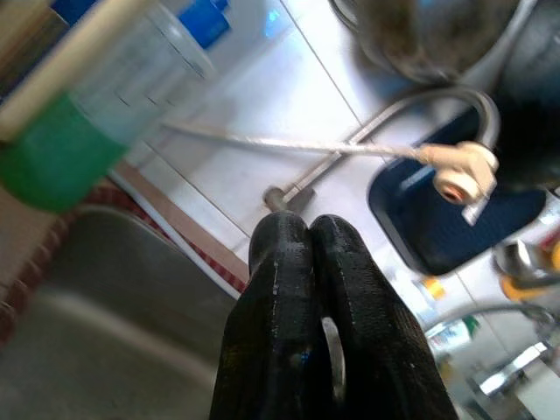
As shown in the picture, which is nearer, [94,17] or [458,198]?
[94,17]

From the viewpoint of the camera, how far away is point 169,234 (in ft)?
1.382

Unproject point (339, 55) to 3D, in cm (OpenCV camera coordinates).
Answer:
(7.5, -20.4, 45.3)

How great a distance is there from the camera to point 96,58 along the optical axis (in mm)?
234

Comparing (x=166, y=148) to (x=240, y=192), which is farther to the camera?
(x=240, y=192)

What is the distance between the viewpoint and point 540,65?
0.363 m

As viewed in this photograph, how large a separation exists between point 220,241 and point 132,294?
0.149 metres

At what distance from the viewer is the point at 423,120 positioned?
1.690ft

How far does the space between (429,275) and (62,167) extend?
1.972 feet

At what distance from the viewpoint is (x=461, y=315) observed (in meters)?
0.718

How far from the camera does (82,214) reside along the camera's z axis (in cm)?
33.9

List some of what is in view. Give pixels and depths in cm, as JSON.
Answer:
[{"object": "faucet pipe", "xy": [385, 131], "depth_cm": 50.9}]

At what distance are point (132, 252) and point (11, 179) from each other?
0.172 meters

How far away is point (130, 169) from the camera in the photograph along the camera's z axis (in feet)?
1.455

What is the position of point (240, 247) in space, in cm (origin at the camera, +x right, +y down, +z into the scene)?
(-6.4, 5.2, 55.4)

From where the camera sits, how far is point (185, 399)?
1.606 feet

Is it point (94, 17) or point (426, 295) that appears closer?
point (94, 17)

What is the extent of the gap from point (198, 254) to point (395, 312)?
1.340 ft
